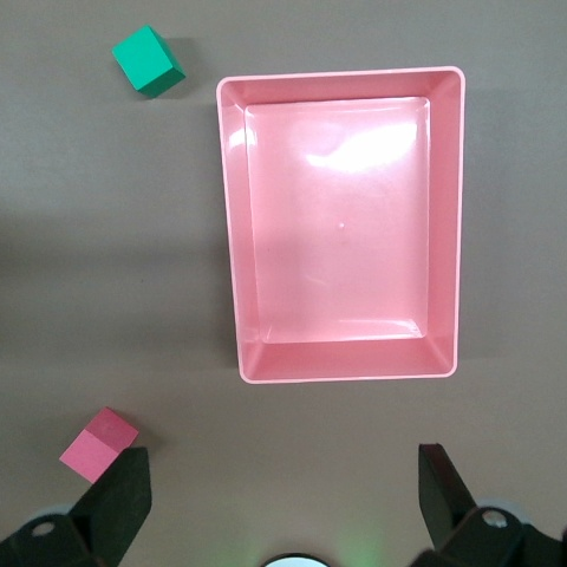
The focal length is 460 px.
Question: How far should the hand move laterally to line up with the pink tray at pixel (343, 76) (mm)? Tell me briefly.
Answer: Maybe 42 millimeters right.

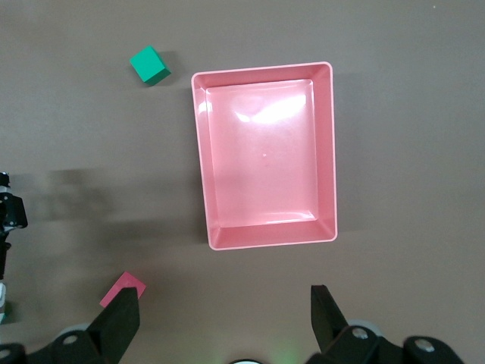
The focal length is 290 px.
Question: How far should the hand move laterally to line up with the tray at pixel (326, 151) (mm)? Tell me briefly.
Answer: Maybe 170 millimeters right.

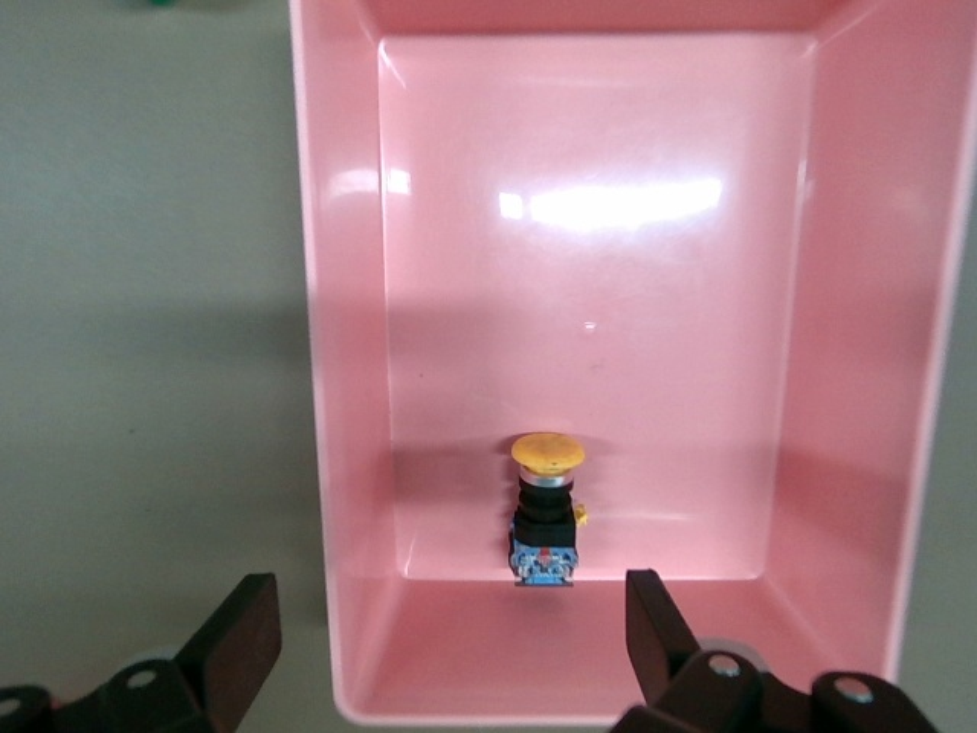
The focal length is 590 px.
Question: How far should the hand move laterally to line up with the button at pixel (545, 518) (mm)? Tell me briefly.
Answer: Maybe 41 millimeters right.

